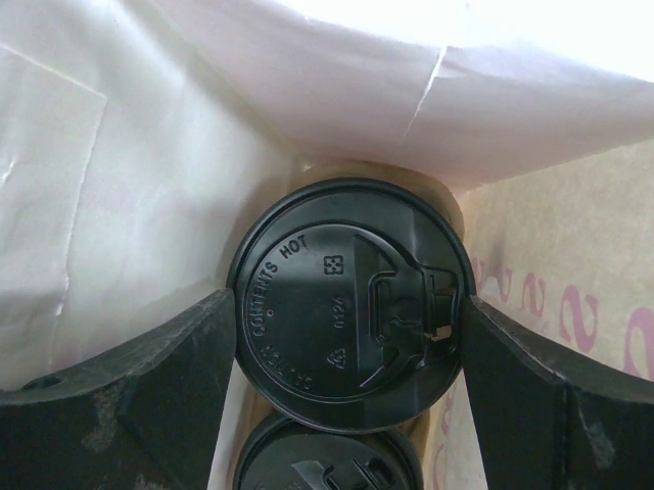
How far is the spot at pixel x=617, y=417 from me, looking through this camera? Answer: That's 2 inches.
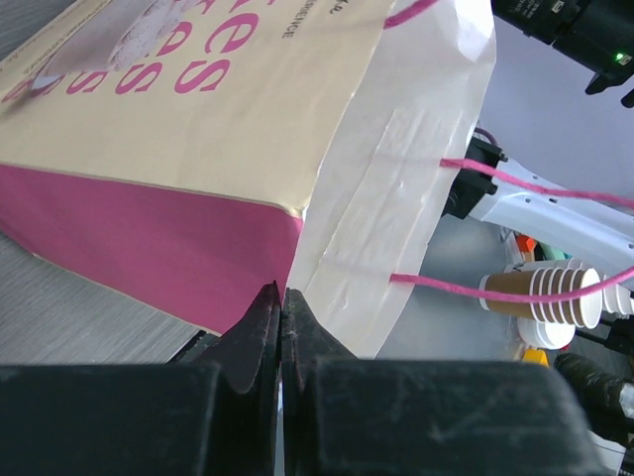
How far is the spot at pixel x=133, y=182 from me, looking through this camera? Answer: That's 5 inches.
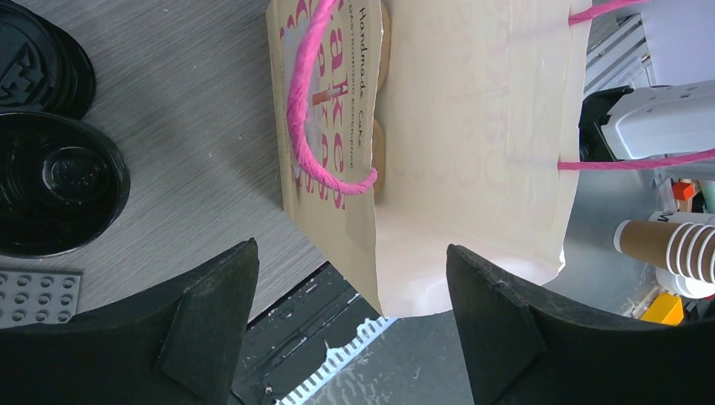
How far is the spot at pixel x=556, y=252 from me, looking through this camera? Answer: That's 8 inches.
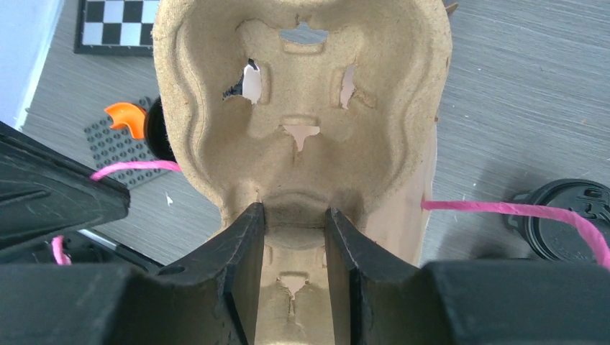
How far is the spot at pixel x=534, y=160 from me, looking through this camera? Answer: That's 16 inches.
